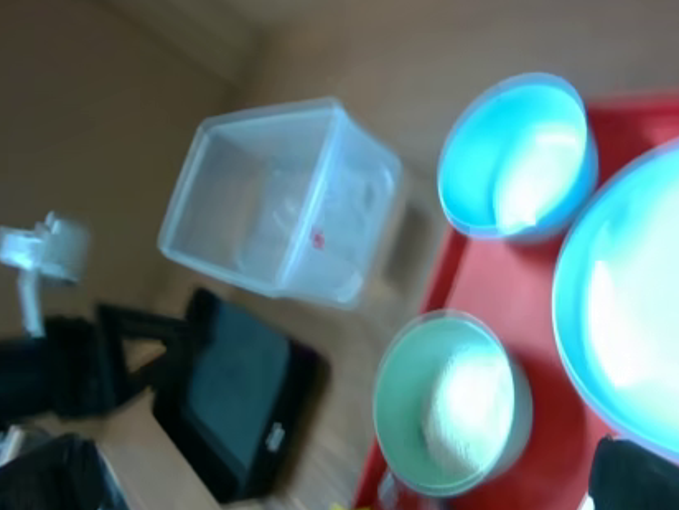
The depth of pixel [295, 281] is 468 millimeters.
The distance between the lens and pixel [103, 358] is 337 millimeters.
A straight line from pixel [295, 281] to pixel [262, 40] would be 610 millimeters long.
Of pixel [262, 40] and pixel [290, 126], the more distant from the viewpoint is pixel [262, 40].
